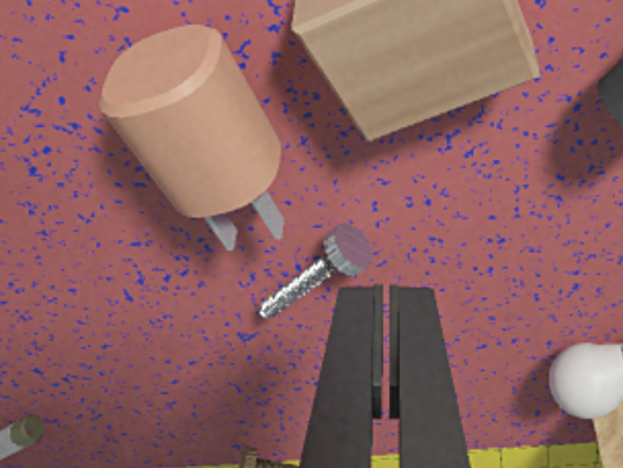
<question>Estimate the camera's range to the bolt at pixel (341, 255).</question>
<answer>20.0 centimetres</answer>
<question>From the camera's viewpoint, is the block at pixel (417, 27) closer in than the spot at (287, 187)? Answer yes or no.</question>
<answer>yes</answer>
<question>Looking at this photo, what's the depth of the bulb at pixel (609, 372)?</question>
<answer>22.8 centimetres</answer>
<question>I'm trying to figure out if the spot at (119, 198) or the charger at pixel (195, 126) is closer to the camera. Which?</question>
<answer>the charger at pixel (195, 126)</answer>
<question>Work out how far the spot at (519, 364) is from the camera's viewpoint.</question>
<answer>25.7 centimetres</answer>
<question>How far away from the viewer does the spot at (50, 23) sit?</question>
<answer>16.8 centimetres</answer>
